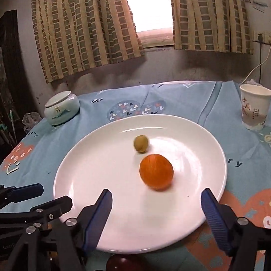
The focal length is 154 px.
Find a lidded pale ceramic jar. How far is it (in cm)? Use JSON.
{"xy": [60, 108], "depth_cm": 41.0}
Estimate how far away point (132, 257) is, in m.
0.116
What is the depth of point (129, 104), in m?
0.433
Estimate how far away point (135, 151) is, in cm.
26.7
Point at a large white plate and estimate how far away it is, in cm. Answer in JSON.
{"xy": [100, 168], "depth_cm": 24.8}
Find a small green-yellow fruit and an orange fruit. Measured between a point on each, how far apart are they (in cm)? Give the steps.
Small green-yellow fruit: at (140, 143), depth ≈ 24.9 cm
Orange fruit: at (156, 172), depth ≈ 18.2 cm
Difference across the image ≈ 4.6 cm
Depth difference = 24.9 - 18.2 = 6.7 cm
Distance = sqrt(difference across the image^2 + depth difference^2) = sqrt(4.6^2 + 6.7^2) = 8.1 cm
